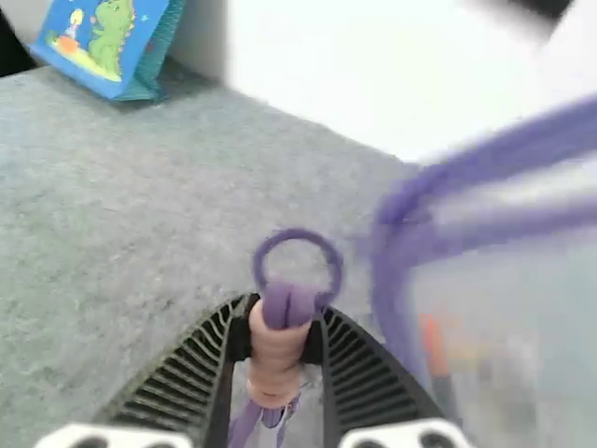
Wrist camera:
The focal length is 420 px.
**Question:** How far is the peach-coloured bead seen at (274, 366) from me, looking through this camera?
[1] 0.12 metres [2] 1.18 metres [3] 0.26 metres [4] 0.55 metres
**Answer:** [1] 0.12 metres

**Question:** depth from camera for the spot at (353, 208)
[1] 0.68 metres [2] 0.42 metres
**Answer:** [2] 0.42 metres

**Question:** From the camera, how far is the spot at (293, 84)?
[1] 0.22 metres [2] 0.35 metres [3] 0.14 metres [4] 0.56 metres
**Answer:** [4] 0.56 metres

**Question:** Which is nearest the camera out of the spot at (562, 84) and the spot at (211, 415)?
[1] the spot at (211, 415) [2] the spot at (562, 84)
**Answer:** [1] the spot at (211, 415)

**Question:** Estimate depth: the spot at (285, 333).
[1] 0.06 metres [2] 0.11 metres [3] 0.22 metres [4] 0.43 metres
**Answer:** [2] 0.11 metres

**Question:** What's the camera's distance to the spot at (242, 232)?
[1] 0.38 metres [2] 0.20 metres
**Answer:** [1] 0.38 metres

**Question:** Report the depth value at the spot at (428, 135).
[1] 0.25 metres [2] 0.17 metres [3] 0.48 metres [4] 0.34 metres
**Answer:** [3] 0.48 metres

